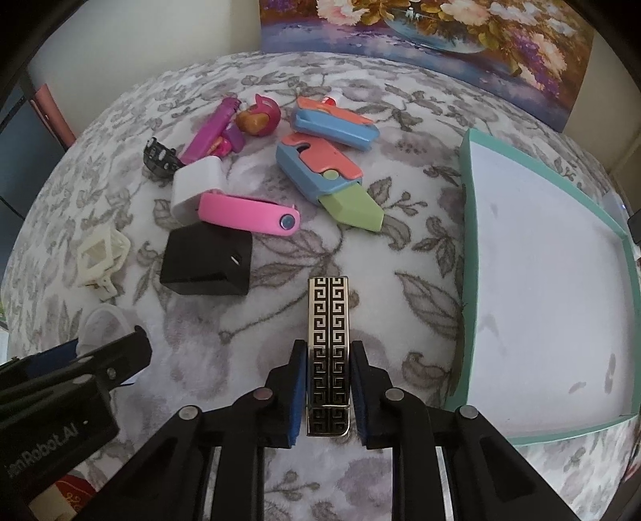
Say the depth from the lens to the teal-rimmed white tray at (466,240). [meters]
It's 0.139 m away.
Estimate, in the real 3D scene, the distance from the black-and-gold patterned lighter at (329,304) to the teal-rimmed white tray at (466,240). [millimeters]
About 100 mm apart.
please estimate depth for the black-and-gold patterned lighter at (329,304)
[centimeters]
11.9 cm or so.
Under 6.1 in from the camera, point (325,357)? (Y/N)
Y
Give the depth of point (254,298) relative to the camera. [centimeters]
Its depth is about 14.2 cm.
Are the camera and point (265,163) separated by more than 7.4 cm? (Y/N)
Y
